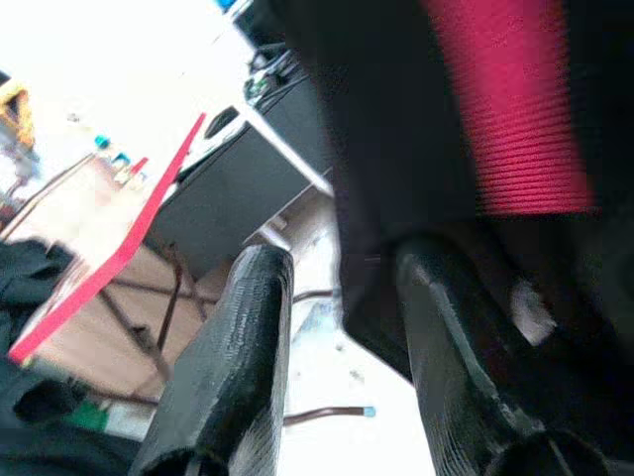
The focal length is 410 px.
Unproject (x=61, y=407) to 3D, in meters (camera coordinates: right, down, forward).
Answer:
(-0.403, 0.262, 0.612)

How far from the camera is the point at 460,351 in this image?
0.062 metres

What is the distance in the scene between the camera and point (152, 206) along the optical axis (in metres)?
0.639

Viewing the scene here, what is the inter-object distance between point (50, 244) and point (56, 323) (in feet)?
1.019

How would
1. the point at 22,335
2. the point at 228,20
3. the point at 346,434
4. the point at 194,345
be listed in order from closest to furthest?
the point at 194,345 < the point at 22,335 < the point at 228,20 < the point at 346,434

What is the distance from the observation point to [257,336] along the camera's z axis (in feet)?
0.203

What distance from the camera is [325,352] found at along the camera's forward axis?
3.494ft

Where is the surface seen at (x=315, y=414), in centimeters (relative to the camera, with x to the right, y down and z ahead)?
(-1.2, 37.9, 85.6)

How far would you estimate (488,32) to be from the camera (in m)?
0.071

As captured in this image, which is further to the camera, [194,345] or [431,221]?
[431,221]

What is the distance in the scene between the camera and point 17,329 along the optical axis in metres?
0.599

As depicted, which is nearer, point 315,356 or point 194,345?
point 194,345

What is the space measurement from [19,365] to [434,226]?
667 millimetres

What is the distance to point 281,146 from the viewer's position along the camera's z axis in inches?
32.06

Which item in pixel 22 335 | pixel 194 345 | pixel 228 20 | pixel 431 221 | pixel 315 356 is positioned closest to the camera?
pixel 194 345

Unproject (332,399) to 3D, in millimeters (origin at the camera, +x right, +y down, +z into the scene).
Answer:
(27, 387, 955)

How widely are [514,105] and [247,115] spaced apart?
782mm

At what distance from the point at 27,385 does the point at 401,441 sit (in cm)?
65.6

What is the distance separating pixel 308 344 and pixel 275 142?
0.594 m

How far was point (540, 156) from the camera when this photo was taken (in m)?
0.070

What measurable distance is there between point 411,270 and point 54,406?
72.2cm

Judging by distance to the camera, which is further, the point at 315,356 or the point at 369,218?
the point at 315,356

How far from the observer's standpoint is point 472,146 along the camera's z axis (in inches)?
3.12
